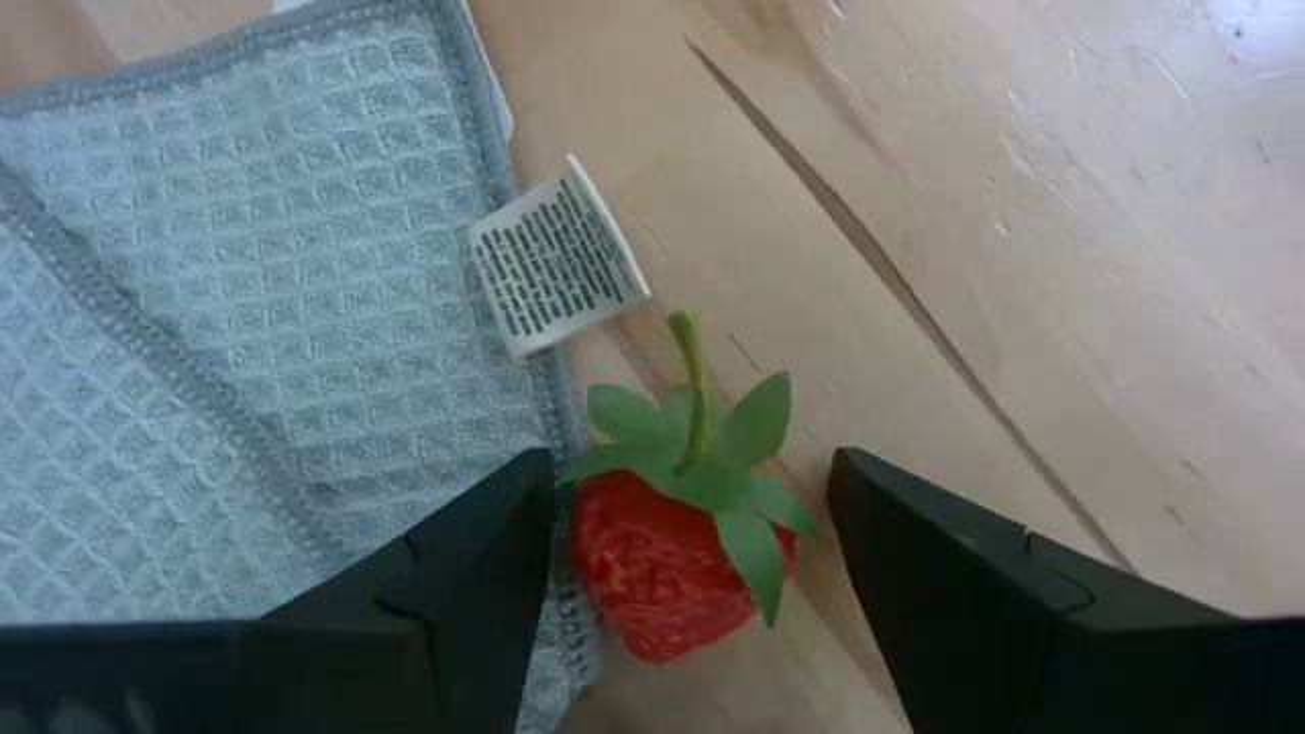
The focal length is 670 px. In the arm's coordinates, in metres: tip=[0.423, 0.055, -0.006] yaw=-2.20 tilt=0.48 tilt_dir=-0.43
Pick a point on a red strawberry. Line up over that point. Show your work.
Red strawberry: at (686, 522)
Spot straight below the gripper: (714, 477)
Offset right in the image ≈ -0.004 m
Offset up in the image ≈ -0.005 m
Image right, in the arm's axes = (cos(yaw), sin(yaw)) = (cos(-2.20), sin(-2.20)) = (-0.589, -0.808)
Image up, in the arm's axes = (-sin(yaw), cos(yaw)) = (0.808, -0.589)
Move = offset right · image right + offset up · image up = -0.004 · (-0.589, -0.808) + (-0.005) · (0.808, -0.589) = (-0.002, 0.006) m
Goal = tip + move = (0.423, 0.055) + (-0.002, 0.006) = (0.421, 0.061) m
Length of the move = √((-0.002)² + 0.006²) = 0.006 m
Lined up to begin with (within 0.02 m)? 0.006 < 0.02, so yes
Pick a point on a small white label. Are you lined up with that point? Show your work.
Small white label: at (551, 251)
Spot straight below the gripper: (714, 477)
Offset right in the image ≈ -0.026 m
Offset up in the image ≈ 0.036 m
Image right, in the arm's axes = (cos(yaw), sin(yaw)) = (cos(-2.20), sin(-2.20)) = (-0.589, -0.808)
Image up, in the arm's axes = (-sin(yaw), cos(yaw)) = (0.808, -0.589)
Move = offset right · image right + offset up · image up = -0.026 · (-0.589, -0.808) + 0.036 · (0.808, -0.589) = (0.044, 0.000) m
Goal = tip + move = (0.423, 0.055) + (0.044, 0.000) = (0.467, 0.055) m
Length of the move = √(0.044² + 0.000²) = 0.044 m
Lined up (within 0.02 m)? 0.044 ≥ 0.02, so no
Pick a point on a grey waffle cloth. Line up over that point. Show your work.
Grey waffle cloth: at (259, 174)
Spot straight below the gripper: (714, 477)
Offset right in the image ≈ -0.082 m
Offset up in the image ≈ 0.053 m
Image right, in the arm's axes = (cos(yaw), sin(yaw)) = (cos(-2.20), sin(-2.20)) = (-0.589, -0.808)
Image up, in the arm's axes = (-sin(yaw), cos(yaw)) = (0.808, -0.589)
Move = offset right · image right + offset up · image up = -0.082 · (-0.589, -0.808) + 0.053 · (0.808, -0.589) = (0.091, 0.035) m
Goal = tip + move = (0.423, 0.055) + (0.091, 0.035) = (0.514, 0.090) m
Length of the move = √(0.091² + 0.035²) = 0.097 m
Lined up to begin with (within 0.02 m)? 0.097 ≥ 0.02, so no
